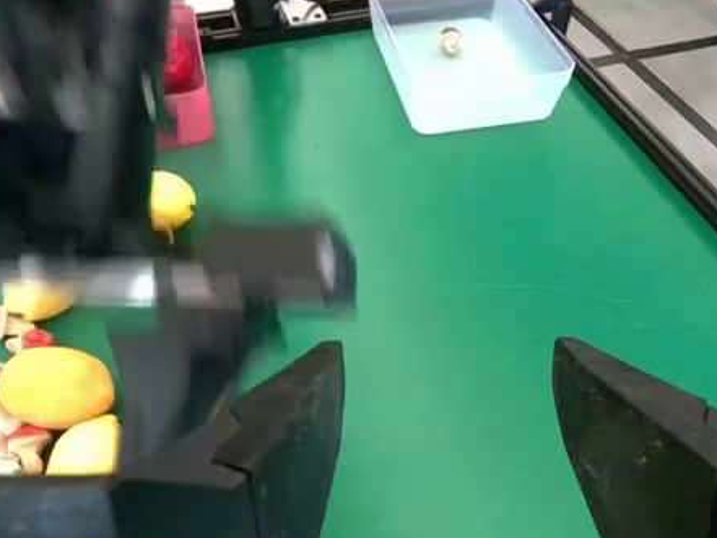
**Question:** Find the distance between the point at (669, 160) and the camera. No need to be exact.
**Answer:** Around 57 cm.

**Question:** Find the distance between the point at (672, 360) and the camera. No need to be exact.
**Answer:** The point at (672, 360) sits about 43 cm away.

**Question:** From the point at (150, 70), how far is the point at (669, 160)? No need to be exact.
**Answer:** Roughly 57 cm.

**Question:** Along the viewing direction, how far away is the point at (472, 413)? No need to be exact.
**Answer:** I'd say 41 cm.

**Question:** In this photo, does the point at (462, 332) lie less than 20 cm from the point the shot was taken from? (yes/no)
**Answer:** no

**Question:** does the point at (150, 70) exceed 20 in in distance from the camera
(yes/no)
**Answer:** no

